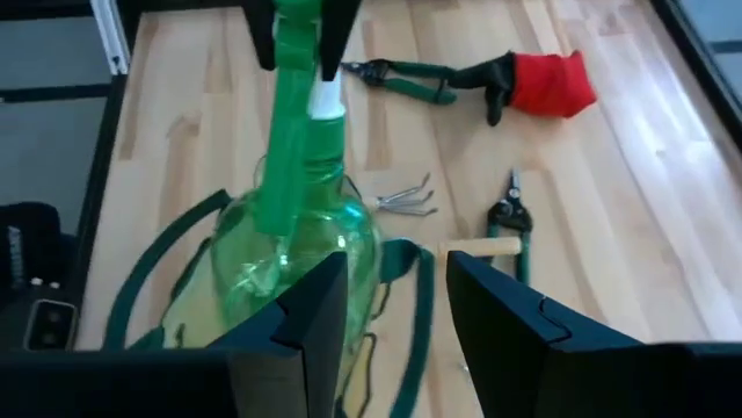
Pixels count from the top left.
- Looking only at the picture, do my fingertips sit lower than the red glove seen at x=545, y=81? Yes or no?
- Yes.
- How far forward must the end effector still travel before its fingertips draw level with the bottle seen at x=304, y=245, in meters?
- Roughly 0.039 meters ahead of the tips.
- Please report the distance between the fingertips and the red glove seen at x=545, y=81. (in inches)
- Estimated at 15.7 inches.
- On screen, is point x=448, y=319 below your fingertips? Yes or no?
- Yes.
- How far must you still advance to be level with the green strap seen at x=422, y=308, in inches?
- Something like 4.1 inches.
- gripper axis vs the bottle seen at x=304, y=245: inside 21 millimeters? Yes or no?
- No
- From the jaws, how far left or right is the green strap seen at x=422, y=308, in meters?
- That's 0.023 meters to the right.
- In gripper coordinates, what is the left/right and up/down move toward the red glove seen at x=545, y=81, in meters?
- The gripper should go 0.187 meters to the right and 0.038 meters up.
